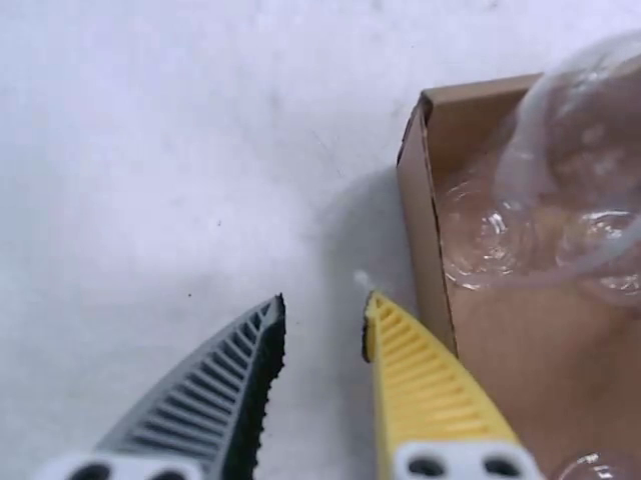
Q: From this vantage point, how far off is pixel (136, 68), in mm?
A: In camera coordinates, pixel (136, 68) has a depth of 162 mm.
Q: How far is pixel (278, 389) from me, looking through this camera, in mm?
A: The range from the camera to pixel (278, 389) is 146 mm.
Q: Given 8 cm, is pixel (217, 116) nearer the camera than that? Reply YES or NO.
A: NO
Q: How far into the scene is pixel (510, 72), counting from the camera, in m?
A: The range from the camera to pixel (510, 72) is 0.162 m.
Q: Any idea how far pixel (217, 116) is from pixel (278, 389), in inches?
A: The Euclidean distance from pixel (217, 116) to pixel (278, 389) measures 3.7 in.
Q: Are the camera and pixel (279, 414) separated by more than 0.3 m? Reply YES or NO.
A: NO
